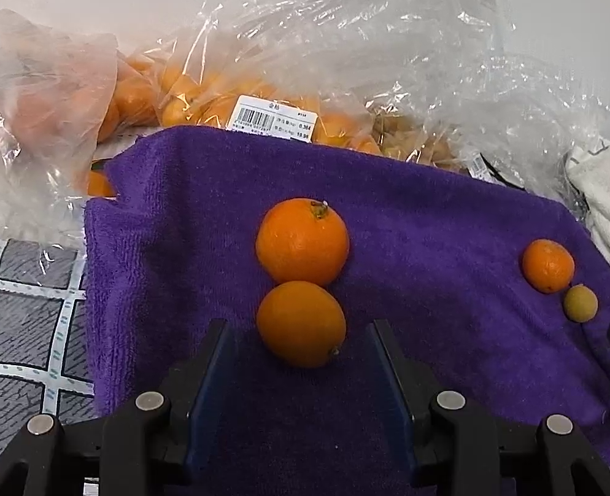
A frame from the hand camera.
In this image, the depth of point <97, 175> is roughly 19.2 centimetres.
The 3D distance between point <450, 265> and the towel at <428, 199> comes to 4.8 centimetres.
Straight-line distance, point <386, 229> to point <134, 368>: 17.2 centimetres.
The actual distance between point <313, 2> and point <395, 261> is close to 20.9 centimetres.
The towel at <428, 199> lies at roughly 24.3 centimetres from the camera.
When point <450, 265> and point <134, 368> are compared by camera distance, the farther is point <450, 265>.
